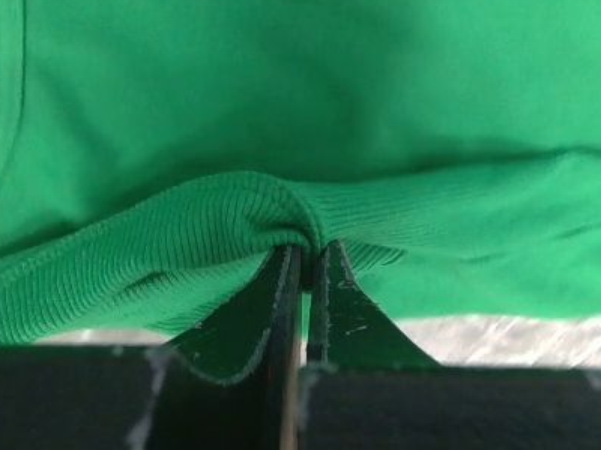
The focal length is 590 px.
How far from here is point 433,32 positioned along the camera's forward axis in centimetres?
15.6

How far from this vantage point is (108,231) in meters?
0.162

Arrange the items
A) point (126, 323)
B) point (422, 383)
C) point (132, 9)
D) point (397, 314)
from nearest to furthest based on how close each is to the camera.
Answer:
point (422, 383) < point (132, 9) < point (126, 323) < point (397, 314)

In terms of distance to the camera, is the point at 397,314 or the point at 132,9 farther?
the point at 397,314

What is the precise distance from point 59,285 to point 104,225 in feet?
0.065

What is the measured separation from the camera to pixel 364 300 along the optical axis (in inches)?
3.97

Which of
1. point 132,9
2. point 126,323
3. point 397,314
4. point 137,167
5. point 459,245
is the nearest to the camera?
point 132,9

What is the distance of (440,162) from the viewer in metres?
0.190

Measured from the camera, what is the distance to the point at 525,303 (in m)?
0.251

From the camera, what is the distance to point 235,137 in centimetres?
16.1

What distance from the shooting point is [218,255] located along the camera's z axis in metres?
0.160

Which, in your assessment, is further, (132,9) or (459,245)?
(459,245)

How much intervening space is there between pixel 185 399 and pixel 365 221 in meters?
0.137

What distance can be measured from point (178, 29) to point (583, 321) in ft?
0.833

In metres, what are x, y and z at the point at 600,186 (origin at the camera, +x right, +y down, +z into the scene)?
(0.115, -0.015, 0.218)

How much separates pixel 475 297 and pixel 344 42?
0.132m

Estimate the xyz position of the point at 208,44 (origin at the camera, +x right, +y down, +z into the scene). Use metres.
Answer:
(-0.022, -0.044, 0.141)

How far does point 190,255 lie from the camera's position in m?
0.159

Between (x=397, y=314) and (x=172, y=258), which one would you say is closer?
(x=172, y=258)

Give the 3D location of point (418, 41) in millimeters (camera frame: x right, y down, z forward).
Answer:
(32, -50, 156)

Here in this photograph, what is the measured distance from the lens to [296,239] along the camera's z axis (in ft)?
0.521

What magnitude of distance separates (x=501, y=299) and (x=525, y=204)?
0.175 feet

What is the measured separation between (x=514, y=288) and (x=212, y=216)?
0.469ft
